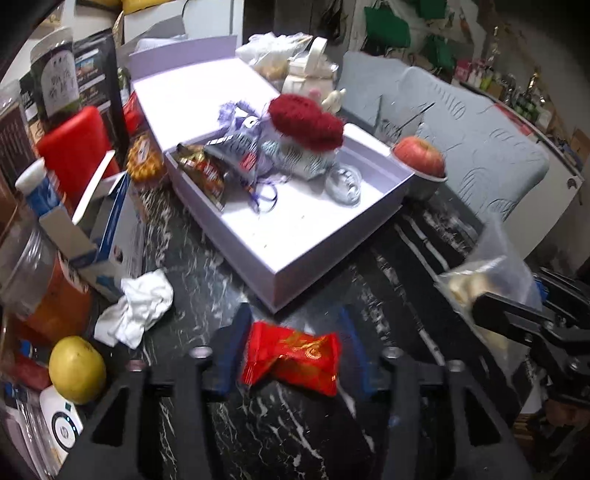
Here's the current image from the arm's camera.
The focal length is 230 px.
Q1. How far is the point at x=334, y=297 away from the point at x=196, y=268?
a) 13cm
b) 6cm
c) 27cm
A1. a

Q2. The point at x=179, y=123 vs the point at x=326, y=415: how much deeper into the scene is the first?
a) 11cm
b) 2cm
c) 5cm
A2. a

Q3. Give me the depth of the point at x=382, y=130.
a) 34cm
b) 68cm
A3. a

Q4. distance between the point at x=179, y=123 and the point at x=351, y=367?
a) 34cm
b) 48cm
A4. a

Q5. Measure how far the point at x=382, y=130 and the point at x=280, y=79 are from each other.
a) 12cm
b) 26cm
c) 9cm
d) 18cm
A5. b

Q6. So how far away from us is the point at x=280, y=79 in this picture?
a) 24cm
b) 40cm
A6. b

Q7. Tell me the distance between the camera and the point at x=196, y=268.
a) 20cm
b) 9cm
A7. a

